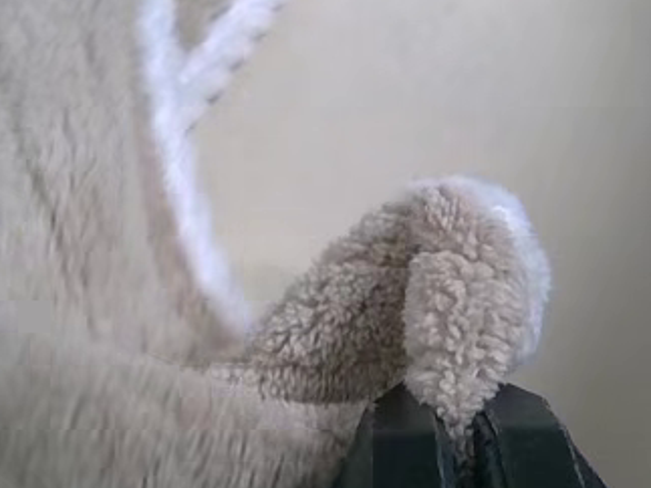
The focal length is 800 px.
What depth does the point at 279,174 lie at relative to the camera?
0.145 metres

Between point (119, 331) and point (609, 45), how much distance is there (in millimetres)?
130

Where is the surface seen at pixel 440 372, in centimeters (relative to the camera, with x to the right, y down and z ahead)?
(1.2, 1.3, 8.2)

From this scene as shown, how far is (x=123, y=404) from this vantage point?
0.291 feet

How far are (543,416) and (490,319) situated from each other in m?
0.013

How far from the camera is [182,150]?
139mm

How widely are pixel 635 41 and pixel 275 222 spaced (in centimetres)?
10.2

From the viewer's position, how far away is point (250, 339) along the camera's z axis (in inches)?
3.88

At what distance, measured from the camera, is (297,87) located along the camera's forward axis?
158mm

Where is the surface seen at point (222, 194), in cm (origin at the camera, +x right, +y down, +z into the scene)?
(-1.7, -0.8, 13.7)

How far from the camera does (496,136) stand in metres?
0.163

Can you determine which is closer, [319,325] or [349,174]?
[319,325]

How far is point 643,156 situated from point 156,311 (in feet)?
0.351

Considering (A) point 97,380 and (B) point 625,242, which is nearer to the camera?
(A) point 97,380

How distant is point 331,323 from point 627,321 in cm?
7.1

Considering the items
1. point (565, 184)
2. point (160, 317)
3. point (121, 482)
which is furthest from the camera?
point (565, 184)

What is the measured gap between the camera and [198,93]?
5.85 inches

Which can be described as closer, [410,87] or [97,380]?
[97,380]

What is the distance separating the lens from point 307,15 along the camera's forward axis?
0.170m

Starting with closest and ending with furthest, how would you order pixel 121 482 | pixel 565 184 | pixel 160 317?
pixel 121 482
pixel 160 317
pixel 565 184

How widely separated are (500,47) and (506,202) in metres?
0.091

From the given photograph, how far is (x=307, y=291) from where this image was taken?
100mm

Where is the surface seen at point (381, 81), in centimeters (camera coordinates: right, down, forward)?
(1.1, -3.2, 16.5)
